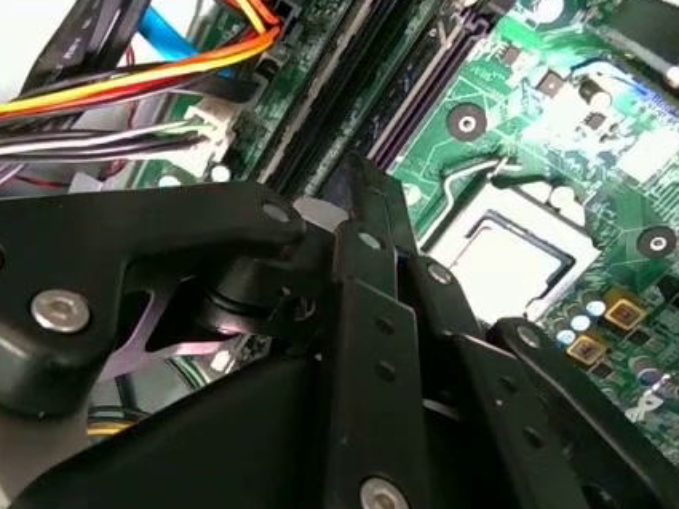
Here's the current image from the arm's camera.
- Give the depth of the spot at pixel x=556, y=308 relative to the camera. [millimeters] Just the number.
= 221
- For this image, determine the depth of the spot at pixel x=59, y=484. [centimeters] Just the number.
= 5.7
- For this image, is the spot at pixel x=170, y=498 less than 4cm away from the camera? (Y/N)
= N
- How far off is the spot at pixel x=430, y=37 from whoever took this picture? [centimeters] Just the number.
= 17.0
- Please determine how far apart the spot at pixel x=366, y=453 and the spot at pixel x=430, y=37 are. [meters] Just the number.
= 0.131
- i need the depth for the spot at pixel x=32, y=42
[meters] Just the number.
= 0.208
